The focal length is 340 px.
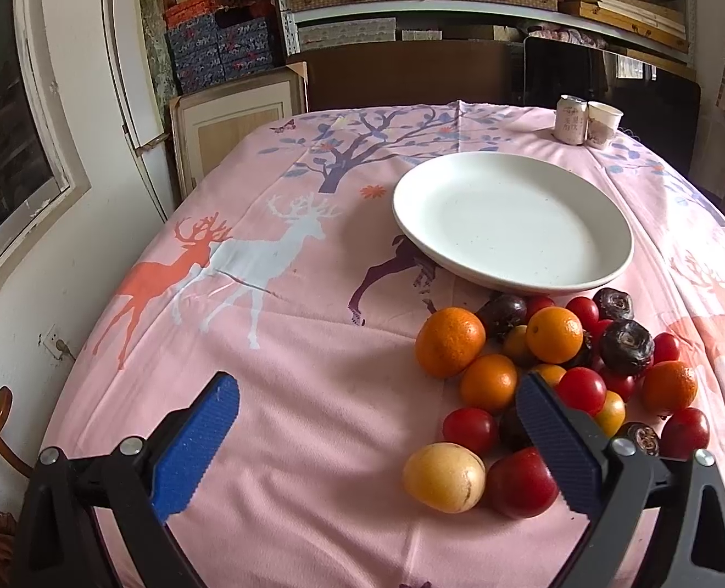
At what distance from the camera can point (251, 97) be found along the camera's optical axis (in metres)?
1.17

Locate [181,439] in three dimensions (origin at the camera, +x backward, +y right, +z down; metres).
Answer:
(-0.073, -0.047, 0.038)

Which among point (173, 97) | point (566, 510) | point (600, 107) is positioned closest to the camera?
point (566, 510)

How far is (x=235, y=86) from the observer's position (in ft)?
3.79

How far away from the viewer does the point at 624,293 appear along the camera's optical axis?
0.23 meters

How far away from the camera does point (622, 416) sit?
0.15 metres

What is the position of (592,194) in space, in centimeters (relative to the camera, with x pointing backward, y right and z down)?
(-32.4, 27.6, -11.8)

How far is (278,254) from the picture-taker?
34.1 centimetres

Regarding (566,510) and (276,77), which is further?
(276,77)

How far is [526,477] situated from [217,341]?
240 mm

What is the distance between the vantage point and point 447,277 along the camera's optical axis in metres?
0.29

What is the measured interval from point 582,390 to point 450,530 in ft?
0.33

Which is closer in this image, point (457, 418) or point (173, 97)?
point (457, 418)

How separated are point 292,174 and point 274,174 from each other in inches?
1.13

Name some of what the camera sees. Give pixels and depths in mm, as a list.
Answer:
- pale yellow fruit [442, 475]: 142 mm
- red plum [520, 481]: 134 mm
- empty white plate [512, 219]: 336 mm

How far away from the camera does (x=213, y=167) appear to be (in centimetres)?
132.0

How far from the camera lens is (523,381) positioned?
4.17 inches

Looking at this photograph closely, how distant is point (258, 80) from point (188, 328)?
1273 mm
